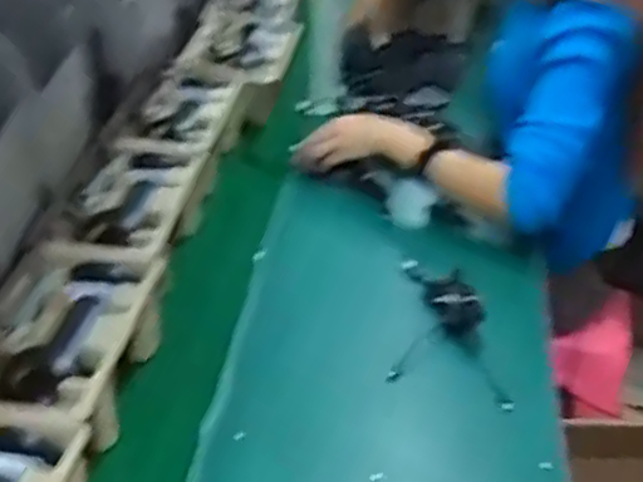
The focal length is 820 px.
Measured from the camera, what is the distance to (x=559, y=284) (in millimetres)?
1235

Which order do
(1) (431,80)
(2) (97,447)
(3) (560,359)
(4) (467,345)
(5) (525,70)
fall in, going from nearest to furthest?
(2) (97,447), (4) (467,345), (5) (525,70), (3) (560,359), (1) (431,80)

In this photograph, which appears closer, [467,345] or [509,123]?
[467,345]

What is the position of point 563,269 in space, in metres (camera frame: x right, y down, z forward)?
(0.350, 0.041, 1.183)

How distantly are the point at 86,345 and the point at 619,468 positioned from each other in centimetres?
85.1

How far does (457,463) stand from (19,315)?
462 mm

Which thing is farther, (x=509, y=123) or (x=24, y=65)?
(x=509, y=123)

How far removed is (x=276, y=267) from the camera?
0.933m

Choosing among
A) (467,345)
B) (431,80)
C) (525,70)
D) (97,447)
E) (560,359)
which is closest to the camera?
(97,447)

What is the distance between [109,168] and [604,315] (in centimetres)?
77.7

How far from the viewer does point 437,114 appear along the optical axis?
123.6cm

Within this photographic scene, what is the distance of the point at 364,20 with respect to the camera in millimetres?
1432

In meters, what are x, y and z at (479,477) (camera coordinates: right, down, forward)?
(0.145, 0.217, 0.751)

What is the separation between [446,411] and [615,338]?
0.566 m

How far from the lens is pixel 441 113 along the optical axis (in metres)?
1.234

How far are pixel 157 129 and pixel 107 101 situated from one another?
0.162 metres

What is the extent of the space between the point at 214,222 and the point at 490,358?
1.400 feet

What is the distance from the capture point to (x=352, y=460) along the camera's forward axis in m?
0.764

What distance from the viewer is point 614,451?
116.6 centimetres

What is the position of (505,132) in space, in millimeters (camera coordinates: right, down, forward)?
(265, -157, 1178)

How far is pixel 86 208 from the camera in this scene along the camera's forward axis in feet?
3.084

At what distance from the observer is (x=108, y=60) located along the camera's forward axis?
1.156 m

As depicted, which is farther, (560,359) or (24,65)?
(560,359)
